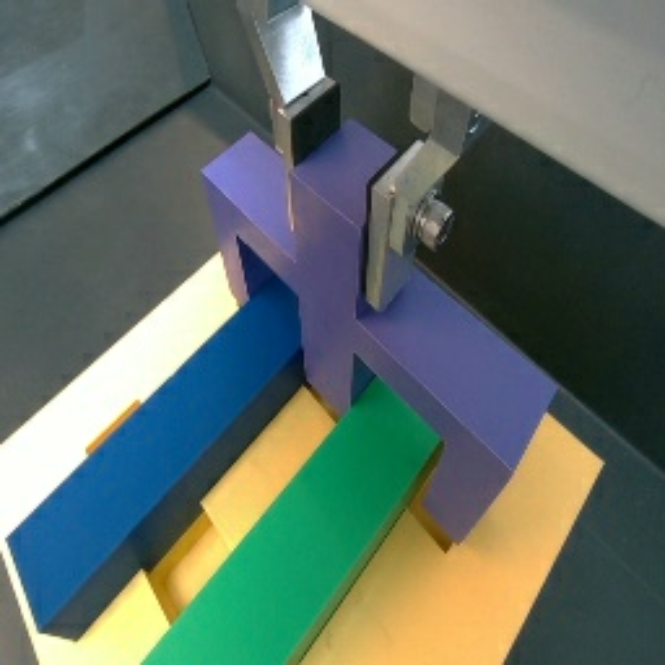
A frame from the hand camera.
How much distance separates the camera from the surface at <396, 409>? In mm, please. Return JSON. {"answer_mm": 187}
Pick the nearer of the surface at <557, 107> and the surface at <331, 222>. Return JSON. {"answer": "surface at <557, 107>"}
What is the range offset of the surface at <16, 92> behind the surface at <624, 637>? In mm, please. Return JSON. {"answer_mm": 169}
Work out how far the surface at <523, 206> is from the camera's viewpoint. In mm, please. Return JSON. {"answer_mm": 253}
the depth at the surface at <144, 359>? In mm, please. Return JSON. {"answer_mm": 237}
